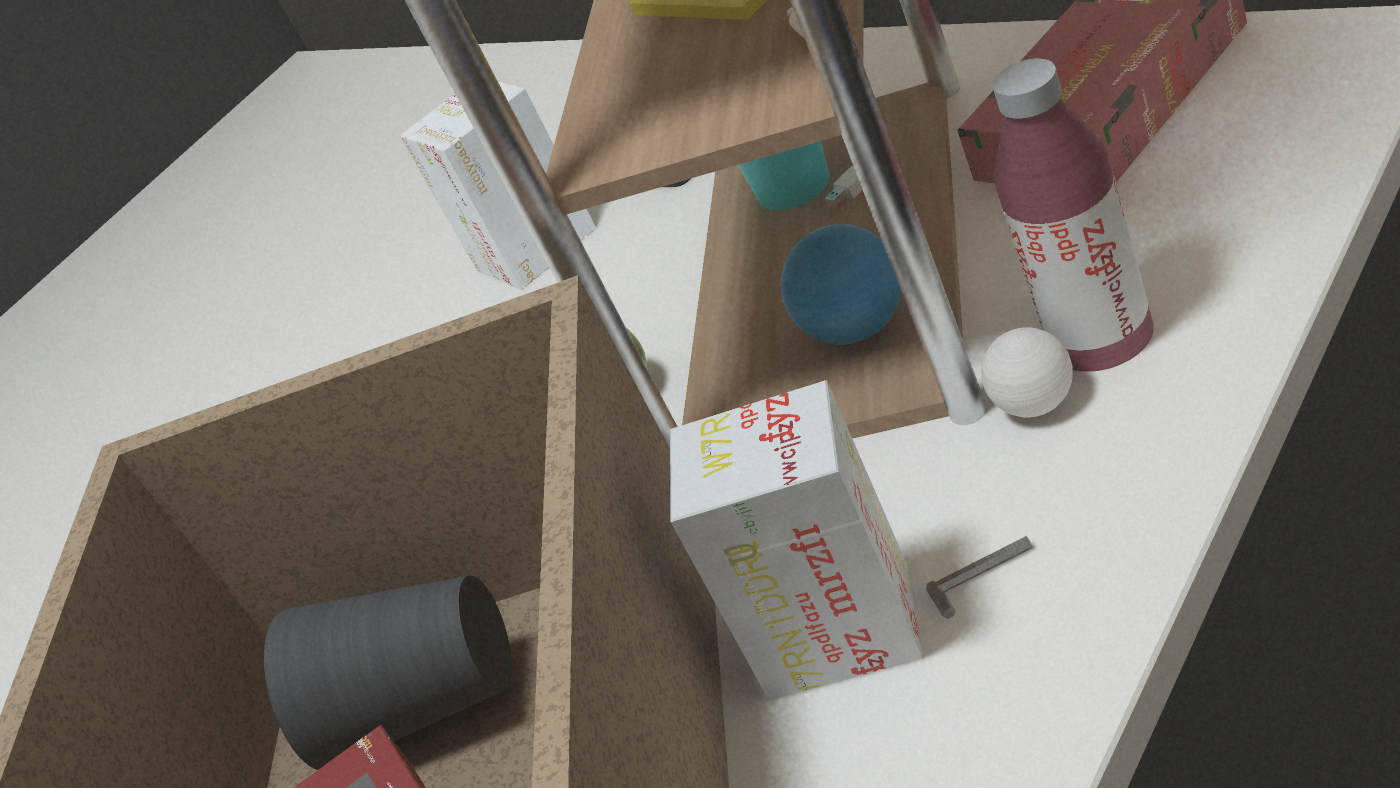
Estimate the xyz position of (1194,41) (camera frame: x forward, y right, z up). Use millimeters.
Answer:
(986, 299, 213)

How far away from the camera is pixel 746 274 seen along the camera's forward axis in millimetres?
1009

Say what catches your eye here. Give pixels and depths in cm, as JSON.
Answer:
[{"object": "hex key", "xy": [972, 572], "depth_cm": 76.3}, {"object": "ball", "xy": [1026, 372], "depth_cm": 80.3}]

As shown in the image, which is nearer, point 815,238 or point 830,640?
point 830,640

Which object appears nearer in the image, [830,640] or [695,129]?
[830,640]

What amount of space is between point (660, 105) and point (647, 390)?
0.147m

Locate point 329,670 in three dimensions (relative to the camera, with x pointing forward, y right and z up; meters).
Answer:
(0.773, -0.176, -0.131)

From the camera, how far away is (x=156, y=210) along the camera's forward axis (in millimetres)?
1460

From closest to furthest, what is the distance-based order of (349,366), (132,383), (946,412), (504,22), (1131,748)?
(1131,748) < (349,366) < (946,412) < (132,383) < (504,22)

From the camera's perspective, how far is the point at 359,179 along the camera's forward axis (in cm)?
134.8

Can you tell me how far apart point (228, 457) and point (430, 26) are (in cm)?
24.1

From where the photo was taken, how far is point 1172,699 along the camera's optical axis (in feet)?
5.089

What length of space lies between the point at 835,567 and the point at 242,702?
0.335 meters

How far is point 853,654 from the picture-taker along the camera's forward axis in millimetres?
737

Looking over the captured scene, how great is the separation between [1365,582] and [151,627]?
1.199 metres

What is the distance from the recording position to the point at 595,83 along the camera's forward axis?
0.865 meters

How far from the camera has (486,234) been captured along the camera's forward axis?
1.094 meters

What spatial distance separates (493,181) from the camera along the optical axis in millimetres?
1078
